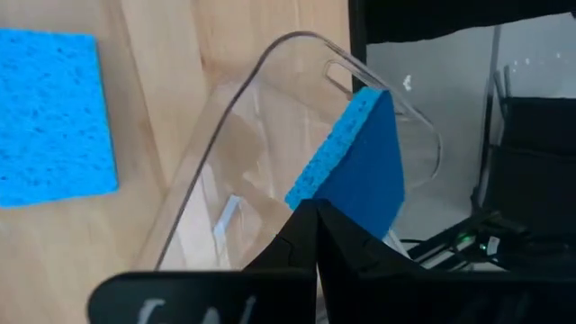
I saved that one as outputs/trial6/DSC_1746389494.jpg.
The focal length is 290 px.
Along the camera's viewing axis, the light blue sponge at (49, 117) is 177 millimeters out.
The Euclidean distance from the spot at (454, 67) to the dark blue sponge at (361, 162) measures 1865 millimeters.
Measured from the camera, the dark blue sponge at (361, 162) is 124 millimeters away.
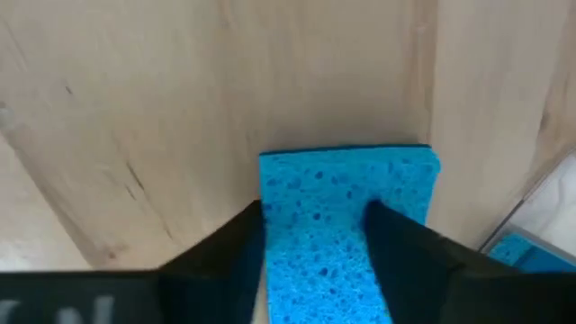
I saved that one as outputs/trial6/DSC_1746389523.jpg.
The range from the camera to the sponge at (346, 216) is 100 millimeters.
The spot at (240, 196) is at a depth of 108 millimeters.
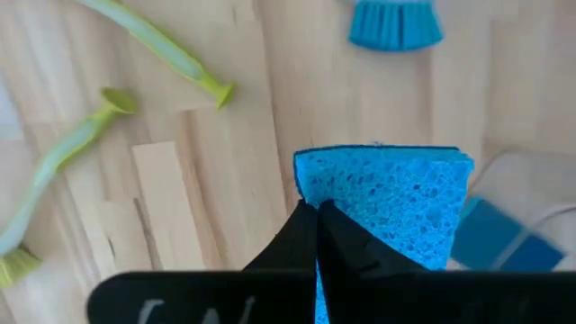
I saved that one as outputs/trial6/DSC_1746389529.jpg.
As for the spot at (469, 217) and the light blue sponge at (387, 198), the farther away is the spot at (469, 217).
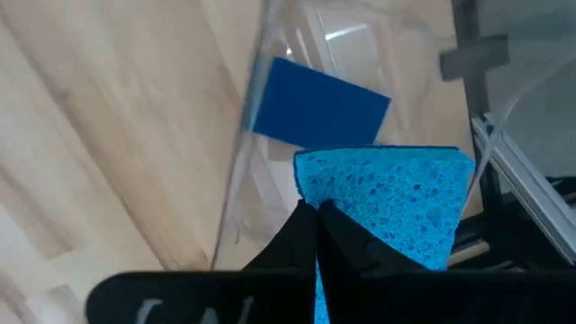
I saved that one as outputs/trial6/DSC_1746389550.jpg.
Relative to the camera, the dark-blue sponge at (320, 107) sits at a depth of 244 millimeters.
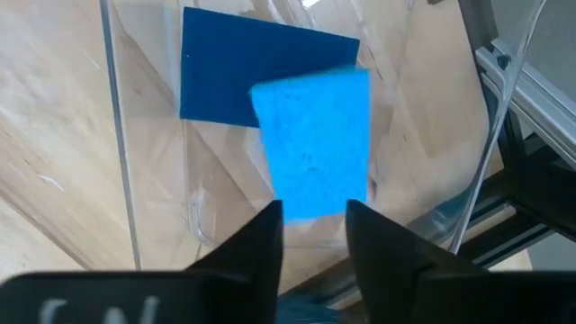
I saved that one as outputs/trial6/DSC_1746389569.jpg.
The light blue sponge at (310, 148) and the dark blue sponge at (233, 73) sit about 65 millimeters from each other.
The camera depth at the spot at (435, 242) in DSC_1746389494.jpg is 424 millimeters.
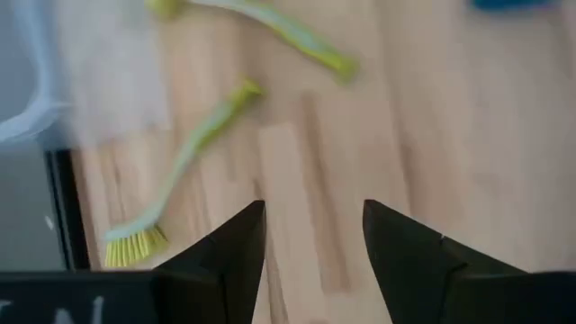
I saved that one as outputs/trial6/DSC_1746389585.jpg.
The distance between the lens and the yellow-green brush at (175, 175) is 313 millimeters.
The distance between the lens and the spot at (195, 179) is 320 millimeters.
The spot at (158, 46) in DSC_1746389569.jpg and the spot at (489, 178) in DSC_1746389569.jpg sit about 275 millimeters from each other.
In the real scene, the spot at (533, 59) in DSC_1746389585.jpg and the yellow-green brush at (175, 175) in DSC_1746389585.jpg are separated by 344 millimeters, point to point.
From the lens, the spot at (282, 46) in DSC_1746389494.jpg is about 257 millimeters away.
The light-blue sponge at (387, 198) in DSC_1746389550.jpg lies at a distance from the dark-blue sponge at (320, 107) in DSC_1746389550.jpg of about 150 millimeters.
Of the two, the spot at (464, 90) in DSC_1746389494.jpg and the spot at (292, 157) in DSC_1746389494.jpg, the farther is the spot at (464, 90) in DSC_1746389494.jpg.
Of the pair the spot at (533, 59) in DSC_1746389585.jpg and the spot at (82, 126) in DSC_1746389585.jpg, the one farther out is the spot at (82, 126) in DSC_1746389585.jpg.
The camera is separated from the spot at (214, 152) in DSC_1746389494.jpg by 246 millimeters.
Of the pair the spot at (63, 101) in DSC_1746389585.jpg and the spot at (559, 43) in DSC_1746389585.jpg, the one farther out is the spot at (63, 101) in DSC_1746389585.jpg.
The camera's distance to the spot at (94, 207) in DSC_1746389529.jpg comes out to 284 millimeters.
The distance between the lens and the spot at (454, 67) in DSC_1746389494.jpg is 1655 millimeters.
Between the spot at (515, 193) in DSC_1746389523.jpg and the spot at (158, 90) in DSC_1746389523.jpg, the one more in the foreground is the spot at (158, 90) in DSC_1746389523.jpg.
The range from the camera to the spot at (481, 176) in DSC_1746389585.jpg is 249 millimeters.
